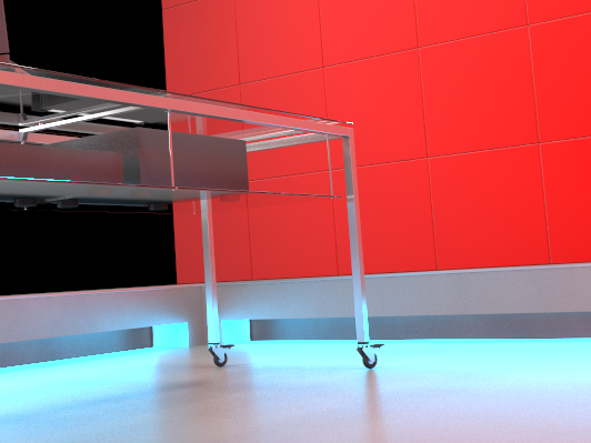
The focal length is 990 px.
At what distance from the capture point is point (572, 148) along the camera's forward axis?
410 centimetres

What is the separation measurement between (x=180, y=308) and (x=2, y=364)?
0.81 meters

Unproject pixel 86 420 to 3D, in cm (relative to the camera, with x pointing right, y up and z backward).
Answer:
(-43, -41, -202)

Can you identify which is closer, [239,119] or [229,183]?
[239,119]

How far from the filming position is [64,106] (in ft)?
7.21

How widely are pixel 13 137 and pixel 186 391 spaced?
77 cm

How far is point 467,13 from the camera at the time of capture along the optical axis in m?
4.35

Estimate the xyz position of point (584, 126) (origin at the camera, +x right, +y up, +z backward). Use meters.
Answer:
(1.16, 0.39, -4.08)

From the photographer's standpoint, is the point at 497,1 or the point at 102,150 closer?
the point at 102,150

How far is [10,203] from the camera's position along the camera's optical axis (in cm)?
225

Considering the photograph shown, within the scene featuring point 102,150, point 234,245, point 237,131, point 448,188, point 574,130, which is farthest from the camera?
point 234,245

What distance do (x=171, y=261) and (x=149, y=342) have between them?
3.68 ft

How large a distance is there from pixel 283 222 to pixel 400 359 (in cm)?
191

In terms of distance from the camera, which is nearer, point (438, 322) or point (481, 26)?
point (438, 322)

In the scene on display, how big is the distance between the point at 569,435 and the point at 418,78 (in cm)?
304

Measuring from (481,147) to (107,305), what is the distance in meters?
1.76

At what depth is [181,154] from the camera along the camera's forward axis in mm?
2406

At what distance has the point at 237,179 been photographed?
2591 mm

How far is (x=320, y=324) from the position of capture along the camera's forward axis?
4043mm

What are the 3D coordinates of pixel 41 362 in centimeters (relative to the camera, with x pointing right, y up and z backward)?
(-94, -52, -361)

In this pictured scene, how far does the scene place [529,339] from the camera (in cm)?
355

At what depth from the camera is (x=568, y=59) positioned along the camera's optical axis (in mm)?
4111

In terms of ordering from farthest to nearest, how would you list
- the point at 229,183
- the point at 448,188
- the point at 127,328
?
the point at 448,188 > the point at 127,328 > the point at 229,183
